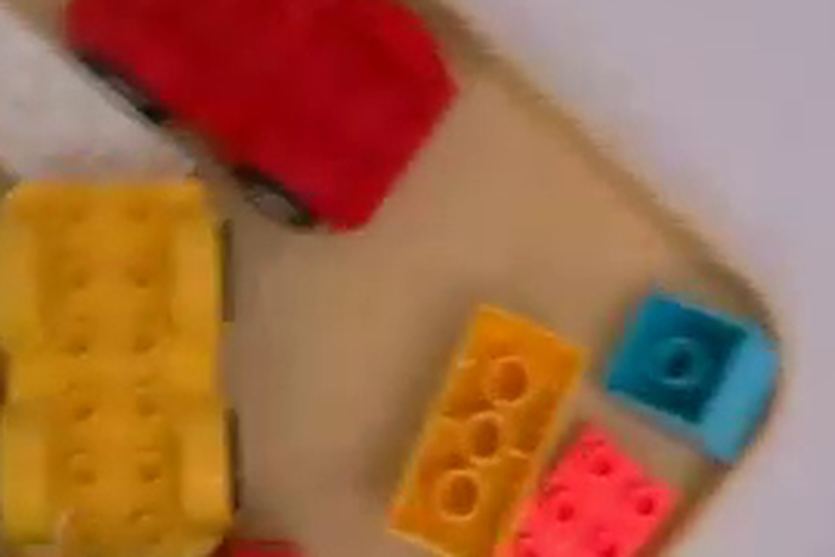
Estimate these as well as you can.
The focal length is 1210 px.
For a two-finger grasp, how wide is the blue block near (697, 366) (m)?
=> 0.043 m.
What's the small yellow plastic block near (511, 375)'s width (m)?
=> 0.031 m.
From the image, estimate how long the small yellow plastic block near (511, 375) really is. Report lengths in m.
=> 0.064 m.
